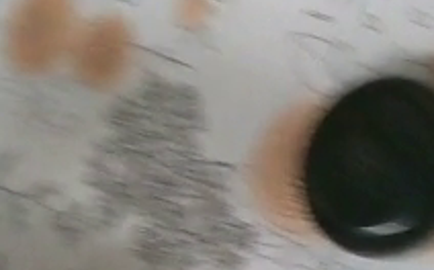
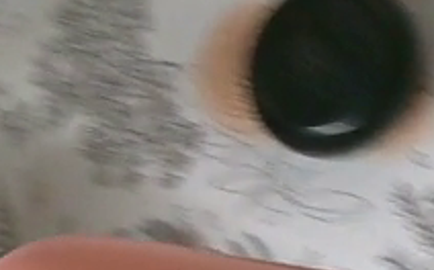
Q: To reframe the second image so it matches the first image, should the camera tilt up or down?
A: up
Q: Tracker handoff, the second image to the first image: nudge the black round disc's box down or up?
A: down
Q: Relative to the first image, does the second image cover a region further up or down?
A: down
